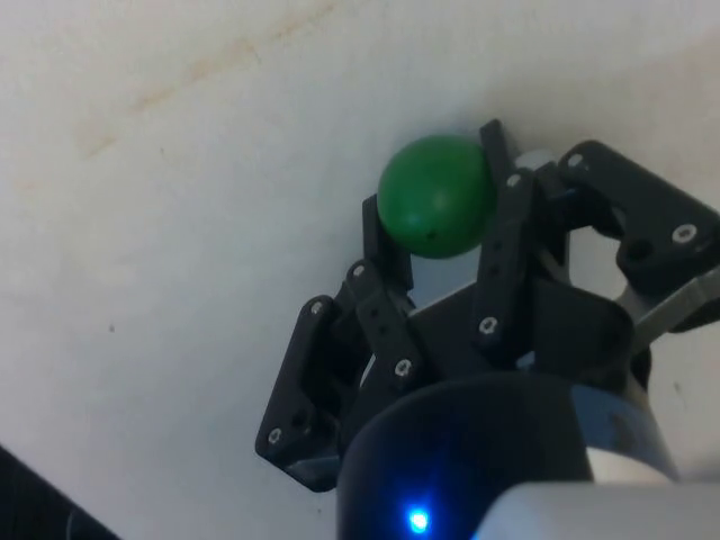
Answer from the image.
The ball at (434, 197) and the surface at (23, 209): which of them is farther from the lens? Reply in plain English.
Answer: It would be the surface at (23, 209).
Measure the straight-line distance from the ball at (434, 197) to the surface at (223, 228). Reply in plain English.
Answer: Close to 12.8 centimeters.
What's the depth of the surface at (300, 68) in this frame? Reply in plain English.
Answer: Estimated at 25.4 centimeters.
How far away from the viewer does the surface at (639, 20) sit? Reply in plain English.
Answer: Estimated at 22.1 centimeters.
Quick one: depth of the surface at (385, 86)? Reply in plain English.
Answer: Around 25.2 centimeters.
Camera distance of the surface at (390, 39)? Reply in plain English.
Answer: Its depth is about 24.1 centimeters.
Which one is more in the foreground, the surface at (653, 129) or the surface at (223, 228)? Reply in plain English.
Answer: Pretty sure it's the surface at (653, 129).
